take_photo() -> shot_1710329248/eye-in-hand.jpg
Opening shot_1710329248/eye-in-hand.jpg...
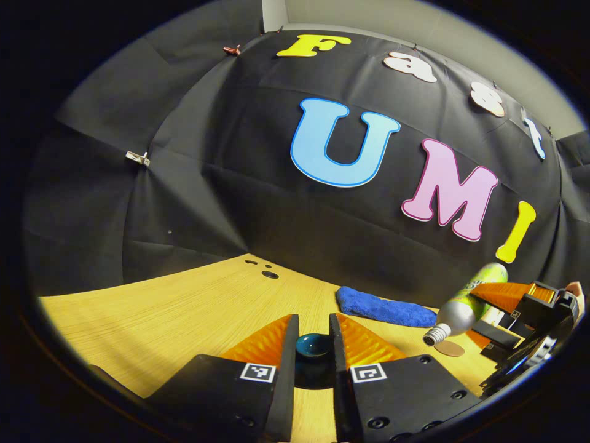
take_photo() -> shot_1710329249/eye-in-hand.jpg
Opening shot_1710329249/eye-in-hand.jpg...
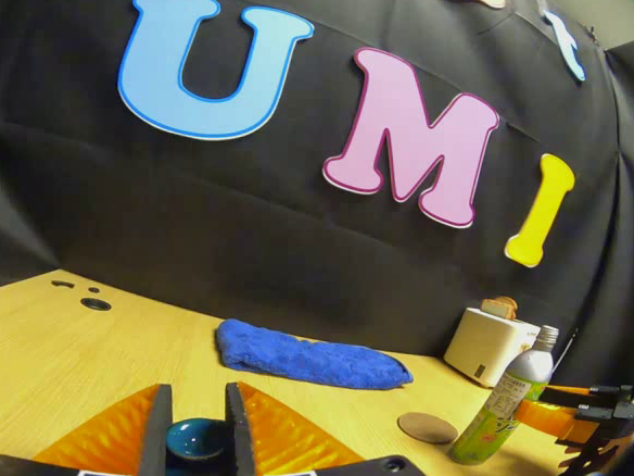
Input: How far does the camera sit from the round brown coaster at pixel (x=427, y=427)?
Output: roughly 383 mm
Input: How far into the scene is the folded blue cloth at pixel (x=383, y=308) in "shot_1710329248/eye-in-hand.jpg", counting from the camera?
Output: roughly 446 mm
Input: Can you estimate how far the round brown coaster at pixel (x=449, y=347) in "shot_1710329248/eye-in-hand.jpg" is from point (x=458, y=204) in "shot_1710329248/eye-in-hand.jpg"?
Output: roughly 503 mm
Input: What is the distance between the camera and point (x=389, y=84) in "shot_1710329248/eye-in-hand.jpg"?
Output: roughly 525 mm
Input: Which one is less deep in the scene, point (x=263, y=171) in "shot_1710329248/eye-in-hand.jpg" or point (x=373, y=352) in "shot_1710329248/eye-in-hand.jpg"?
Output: point (x=373, y=352) in "shot_1710329248/eye-in-hand.jpg"
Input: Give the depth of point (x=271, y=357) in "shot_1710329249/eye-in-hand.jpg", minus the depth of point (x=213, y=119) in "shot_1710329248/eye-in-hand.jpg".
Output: -121 mm
